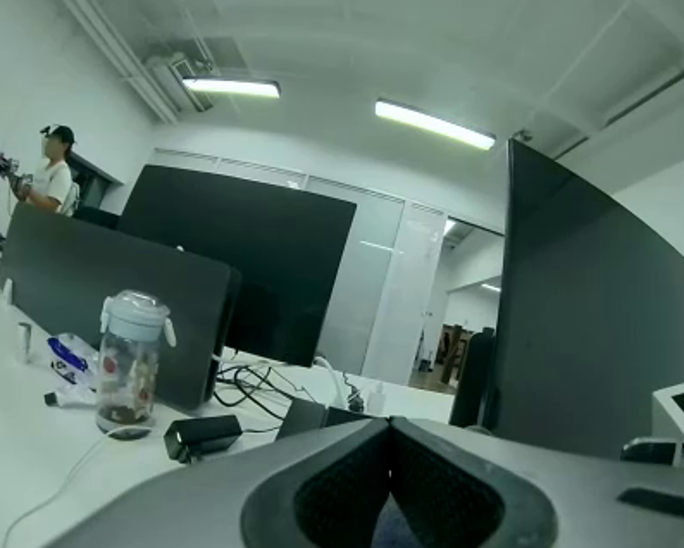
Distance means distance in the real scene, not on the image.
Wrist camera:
d(the spot at 579,157, the spot at 460,236) = 3.0 m
the spot at 495,93 observed depth = 2.3 m
the spot at 142,273 depth value = 0.4 m
the spot at 243,286 distance from the spot at 495,93 = 3.3 m
the spot at 243,286/the spot at 383,262 farther from lens = The spot at 383,262
viewer distance to the spot at 226,142 = 3.1 m
distance camera to the spot at 579,157 = 2.3 m
the spot at 460,236 camera distance = 5.1 m
